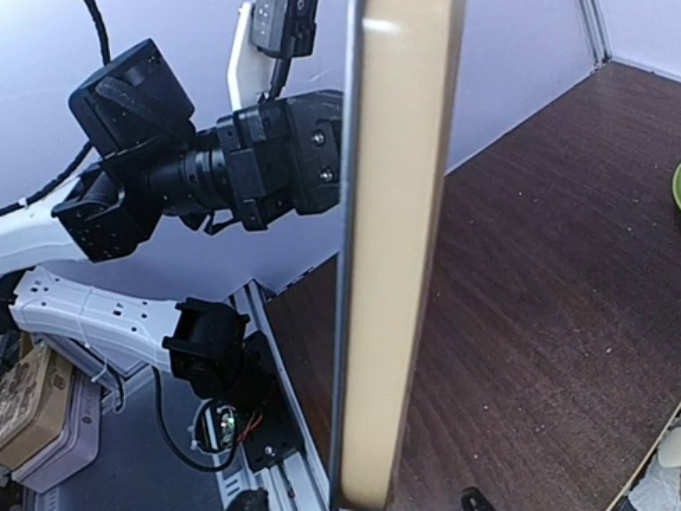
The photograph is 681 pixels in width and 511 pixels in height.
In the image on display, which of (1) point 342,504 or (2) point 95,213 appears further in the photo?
(2) point 95,213

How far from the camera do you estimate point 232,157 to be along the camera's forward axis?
24.1cm

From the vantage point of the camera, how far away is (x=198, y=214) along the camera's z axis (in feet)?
1.063

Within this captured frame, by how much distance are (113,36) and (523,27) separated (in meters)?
0.599

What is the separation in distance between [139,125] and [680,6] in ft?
2.316

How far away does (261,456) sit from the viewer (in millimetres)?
479

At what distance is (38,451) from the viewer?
1.903 feet

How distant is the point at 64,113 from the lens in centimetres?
50.2

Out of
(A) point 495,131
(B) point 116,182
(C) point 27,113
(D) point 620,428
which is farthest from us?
(A) point 495,131

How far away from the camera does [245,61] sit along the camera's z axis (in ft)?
0.820

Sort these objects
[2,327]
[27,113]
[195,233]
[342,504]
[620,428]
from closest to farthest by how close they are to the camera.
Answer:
[342,504]
[620,428]
[2,327]
[27,113]
[195,233]

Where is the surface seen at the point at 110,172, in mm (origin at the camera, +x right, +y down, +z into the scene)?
(-159, -57, 297)

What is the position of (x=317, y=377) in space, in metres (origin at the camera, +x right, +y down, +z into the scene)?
(-0.027, 0.140, 0.531)

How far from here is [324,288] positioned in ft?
2.075

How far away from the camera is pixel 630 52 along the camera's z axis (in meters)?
0.647

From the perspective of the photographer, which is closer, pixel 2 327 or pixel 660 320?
pixel 660 320

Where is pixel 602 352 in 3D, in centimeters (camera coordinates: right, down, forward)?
(23.9, 8.8, 37.9)

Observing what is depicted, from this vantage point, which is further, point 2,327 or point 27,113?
point 27,113

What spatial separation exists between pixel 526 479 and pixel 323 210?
278mm

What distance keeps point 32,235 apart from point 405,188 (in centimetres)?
39.1

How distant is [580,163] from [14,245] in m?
0.645

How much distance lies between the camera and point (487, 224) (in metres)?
0.563

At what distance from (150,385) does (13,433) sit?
23.8 cm
